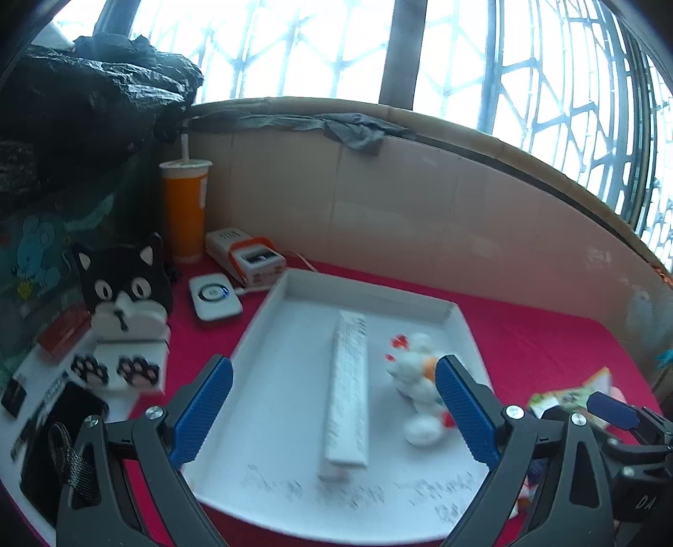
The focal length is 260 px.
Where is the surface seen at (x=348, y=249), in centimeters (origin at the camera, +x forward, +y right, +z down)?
(46.1, 2.6, -6.1)

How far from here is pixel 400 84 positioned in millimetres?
404

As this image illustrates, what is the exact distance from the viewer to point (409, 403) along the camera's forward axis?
0.241 m

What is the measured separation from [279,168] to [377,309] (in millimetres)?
283

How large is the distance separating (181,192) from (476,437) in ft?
1.393

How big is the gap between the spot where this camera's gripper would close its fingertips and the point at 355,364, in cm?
10.2

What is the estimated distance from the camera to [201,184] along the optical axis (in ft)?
1.119

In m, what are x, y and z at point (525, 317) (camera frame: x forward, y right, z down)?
(0.425, 0.398, 0.070)

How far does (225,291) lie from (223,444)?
7.98 inches

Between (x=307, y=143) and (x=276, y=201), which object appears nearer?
(x=307, y=143)

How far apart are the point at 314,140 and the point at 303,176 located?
6.5 cm

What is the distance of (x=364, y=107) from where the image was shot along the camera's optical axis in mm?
356

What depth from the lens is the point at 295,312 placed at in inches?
13.57

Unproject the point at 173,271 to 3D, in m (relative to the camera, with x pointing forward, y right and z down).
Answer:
(0.328, -0.236, -0.018)

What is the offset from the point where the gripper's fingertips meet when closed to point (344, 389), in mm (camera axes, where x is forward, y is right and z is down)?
(67, 8, 52)

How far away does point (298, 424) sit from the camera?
0.677 feet

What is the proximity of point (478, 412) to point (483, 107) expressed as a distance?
2.109 feet

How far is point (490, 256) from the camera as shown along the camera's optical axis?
0.429m

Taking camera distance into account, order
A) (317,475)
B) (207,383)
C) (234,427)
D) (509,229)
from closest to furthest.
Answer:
(207,383) → (317,475) → (234,427) → (509,229)

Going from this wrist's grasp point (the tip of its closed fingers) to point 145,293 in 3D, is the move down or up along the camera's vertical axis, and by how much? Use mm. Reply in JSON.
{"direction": "up", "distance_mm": 24}

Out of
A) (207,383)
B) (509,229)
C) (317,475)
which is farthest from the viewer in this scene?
(509,229)

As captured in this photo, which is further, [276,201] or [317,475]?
[276,201]

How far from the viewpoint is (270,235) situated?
0.464m

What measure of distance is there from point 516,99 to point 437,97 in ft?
0.821

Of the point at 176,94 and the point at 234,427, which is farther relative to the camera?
the point at 176,94

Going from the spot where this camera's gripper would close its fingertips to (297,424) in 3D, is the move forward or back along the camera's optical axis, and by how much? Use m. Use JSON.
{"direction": "forward", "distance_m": 0.076}

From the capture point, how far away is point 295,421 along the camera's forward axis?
208mm
